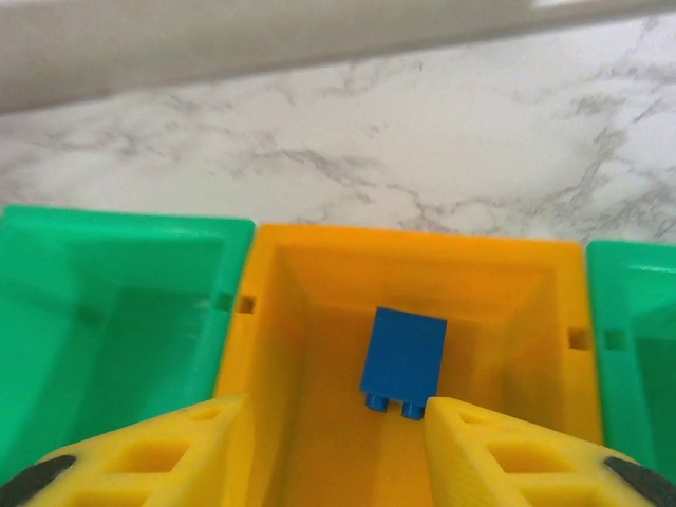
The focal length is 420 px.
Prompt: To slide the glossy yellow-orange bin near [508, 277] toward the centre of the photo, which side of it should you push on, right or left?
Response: right

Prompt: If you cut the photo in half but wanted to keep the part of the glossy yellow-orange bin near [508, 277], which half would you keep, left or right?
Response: right

